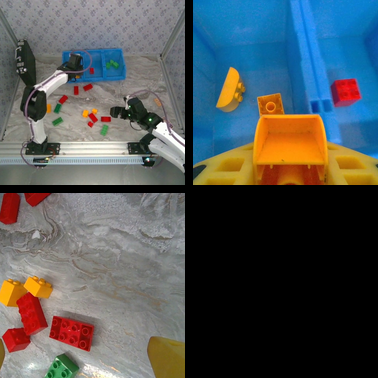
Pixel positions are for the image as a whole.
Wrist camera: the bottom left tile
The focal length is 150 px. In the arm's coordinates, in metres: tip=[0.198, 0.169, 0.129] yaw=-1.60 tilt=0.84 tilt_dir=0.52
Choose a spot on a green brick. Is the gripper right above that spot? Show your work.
Green brick: at (61, 368)
Where the gripper would land: (122, 334)
Gap right in the picture ≈ -0.079 m
Gap up in the picture ≈ -0.043 m
Picture right, in the arm's axes = (cos(yaw), sin(yaw)) = (cos(-1.60), sin(-1.60)) = (-0.029, -1.000)
Picture up, in the arm's axes = (-sin(yaw), cos(yaw)) = (1.000, -0.029)
Move = gap right × picture right + gap up × picture up = -0.079 × (-0.029, -1.000) + (-0.043) × (1.000, -0.029) = (-0.041, 0.080) m
Target = tip + move = (0.198, 0.169) + (-0.041, 0.080) = (0.157, 0.249) m
Length of the move = √((-0.041)² + 0.080²) = 0.090 m
Lined up (within 0.02 m)? 0.090 ≥ 0.02, so no
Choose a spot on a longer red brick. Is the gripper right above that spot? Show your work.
Longer red brick: at (31, 313)
Where the gripper would land: (122, 334)
Gap right in the picture ≈ -0.132 m
Gap up in the picture ≈ 0.032 m
Picture right, in the arm's axes = (cos(yaw), sin(yaw)) = (cos(-1.60), sin(-1.60)) = (-0.029, -1.000)
Picture up, in the arm's axes = (-sin(yaw), cos(yaw)) = (1.000, -0.029)
Move = gap right × picture right + gap up × picture up = -0.132 × (-0.029, -1.000) + 0.032 × (1.000, -0.029) = (0.036, 0.131) m
Target = tip + move = (0.198, 0.169) + (0.036, 0.131) = (0.234, 0.300) m
Length of the move = √(0.036² + 0.131²) = 0.136 m
Lined up (within 0.02 m)? 0.136 ≥ 0.02, so no
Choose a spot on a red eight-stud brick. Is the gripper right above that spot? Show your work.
Red eight-stud brick: at (71, 332)
Where the gripper would land: (122, 334)
Gap right in the picture ≈ -0.062 m
Gap up in the picture ≈ 0.002 m
Picture right, in the arm's axes = (cos(yaw), sin(yaw)) = (cos(-1.60), sin(-1.60)) = (-0.029, -1.000)
Picture up, in the arm's axes = (-sin(yaw), cos(yaw)) = (1.000, -0.029)
Move = gap right × picture right + gap up × picture up = -0.062 × (-0.029, -1.000) + 0.002 × (1.000, -0.029) = (0.004, 0.062) m
Target = tip + move = (0.198, 0.169) + (0.004, 0.062) = (0.202, 0.231) m
Length of the move = √(0.004² + 0.062²) = 0.062 m
Lined up (within 0.02 m)? 0.062 ≥ 0.02, so no
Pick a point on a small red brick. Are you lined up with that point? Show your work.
Small red brick: at (16, 339)
Where the gripper would land: (122, 334)
Gap right in the picture ≈ -0.157 m
Gap up in the picture ≈ -0.009 m
Picture right, in the arm's axes = (cos(yaw), sin(yaw)) = (cos(-1.60), sin(-1.60)) = (-0.029, -1.000)
Picture up, in the arm's axes = (-sin(yaw), cos(yaw)) = (1.000, -0.029)
Move = gap right × picture right + gap up × picture up = -0.157 × (-0.029, -1.000) + (-0.009) × (1.000, -0.029) = (-0.004, 0.157) m
Target = tip + move = (0.198, 0.169) + (-0.004, 0.157) = (0.194, 0.326) m
Length of the move = √((-0.004)² + 0.157²) = 0.157 m
Lined up (within 0.02 m)? 0.157 ≥ 0.02, so no
